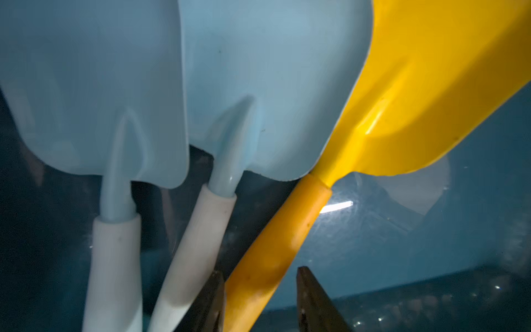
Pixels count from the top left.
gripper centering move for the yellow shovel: 0.086 m to the right; 0.090 m up
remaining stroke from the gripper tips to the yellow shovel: 0.034 m
